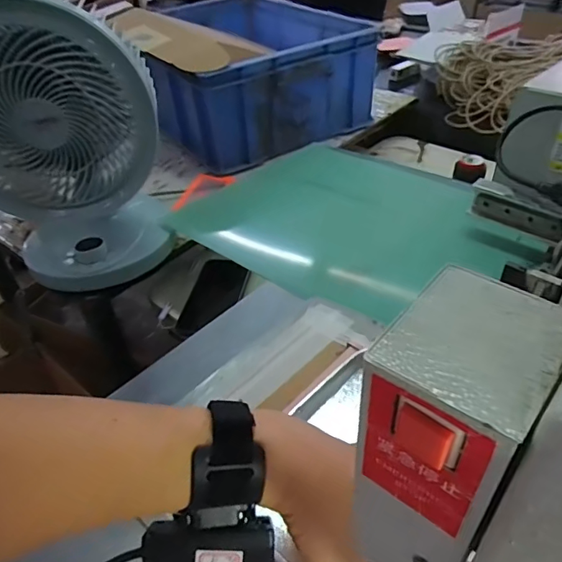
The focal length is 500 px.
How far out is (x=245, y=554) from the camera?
0.852ft

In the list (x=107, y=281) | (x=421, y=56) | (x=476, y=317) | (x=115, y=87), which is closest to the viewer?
(x=476, y=317)

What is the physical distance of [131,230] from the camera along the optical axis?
0.628 meters

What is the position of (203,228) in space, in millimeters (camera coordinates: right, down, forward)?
(-108, -73, 699)

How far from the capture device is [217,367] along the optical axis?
44.2 cm

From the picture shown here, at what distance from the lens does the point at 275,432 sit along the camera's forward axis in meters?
0.256

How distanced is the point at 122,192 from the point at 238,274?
8.16 inches

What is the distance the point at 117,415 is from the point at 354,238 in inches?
23.45

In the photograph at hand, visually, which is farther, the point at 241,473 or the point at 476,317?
the point at 241,473

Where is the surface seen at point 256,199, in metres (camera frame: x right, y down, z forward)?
(-0.036, -0.118, 0.728)

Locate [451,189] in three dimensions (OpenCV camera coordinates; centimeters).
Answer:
(25.6, -13.8, 75.6)

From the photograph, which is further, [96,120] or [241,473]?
[96,120]

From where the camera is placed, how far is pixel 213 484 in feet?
0.785

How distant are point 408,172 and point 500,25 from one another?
22.15 inches

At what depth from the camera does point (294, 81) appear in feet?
2.600

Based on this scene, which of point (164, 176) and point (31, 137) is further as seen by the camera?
point (164, 176)

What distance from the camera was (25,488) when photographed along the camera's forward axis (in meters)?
0.214

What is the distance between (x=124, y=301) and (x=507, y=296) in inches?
34.63

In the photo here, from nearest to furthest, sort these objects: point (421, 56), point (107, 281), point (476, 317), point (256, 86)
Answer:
point (476, 317)
point (107, 281)
point (256, 86)
point (421, 56)

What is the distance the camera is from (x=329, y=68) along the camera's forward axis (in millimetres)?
815

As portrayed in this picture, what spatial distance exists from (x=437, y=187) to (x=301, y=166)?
0.686 ft

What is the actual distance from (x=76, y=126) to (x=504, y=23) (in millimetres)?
969

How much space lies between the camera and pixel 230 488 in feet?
0.792
